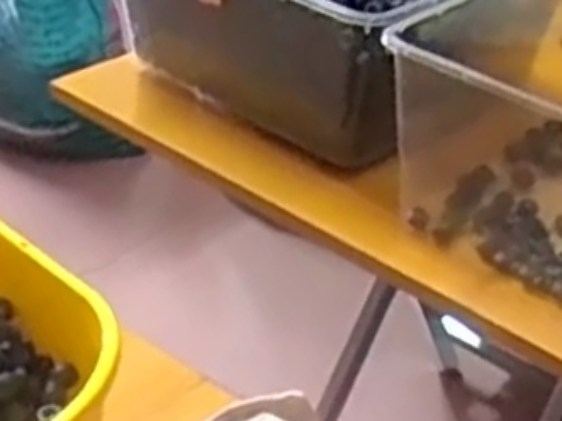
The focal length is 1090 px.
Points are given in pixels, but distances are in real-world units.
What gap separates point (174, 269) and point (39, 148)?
0.959 feet

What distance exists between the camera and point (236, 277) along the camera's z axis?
1750 millimetres

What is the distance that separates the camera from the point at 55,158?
1807mm

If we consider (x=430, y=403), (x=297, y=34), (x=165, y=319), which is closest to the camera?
(x=297, y=34)

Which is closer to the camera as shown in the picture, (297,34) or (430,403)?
(297,34)

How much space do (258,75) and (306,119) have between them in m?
0.05

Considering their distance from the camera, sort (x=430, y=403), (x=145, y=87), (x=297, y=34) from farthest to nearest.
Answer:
(x=430, y=403) > (x=145, y=87) > (x=297, y=34)

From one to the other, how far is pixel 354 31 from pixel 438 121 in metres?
0.14

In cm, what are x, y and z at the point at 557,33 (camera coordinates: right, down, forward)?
(27.6, -17.7, 108.5)

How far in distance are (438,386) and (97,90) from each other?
636 millimetres

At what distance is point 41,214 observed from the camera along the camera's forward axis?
184.2 centimetres

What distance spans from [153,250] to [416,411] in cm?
62.2

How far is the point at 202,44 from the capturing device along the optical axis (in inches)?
34.71

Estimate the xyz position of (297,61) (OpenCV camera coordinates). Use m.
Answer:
(0.013, -0.108, 0.802)

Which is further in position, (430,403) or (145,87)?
(430,403)

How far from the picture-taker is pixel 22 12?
1.58 meters

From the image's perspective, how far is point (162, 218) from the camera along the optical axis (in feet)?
5.83

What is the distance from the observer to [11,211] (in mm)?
1846

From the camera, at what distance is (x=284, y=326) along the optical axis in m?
1.73

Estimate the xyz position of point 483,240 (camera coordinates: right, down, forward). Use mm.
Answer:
(143, 21, 766)

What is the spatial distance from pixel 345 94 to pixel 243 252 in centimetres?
96.5

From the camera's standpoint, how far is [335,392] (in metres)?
1.20
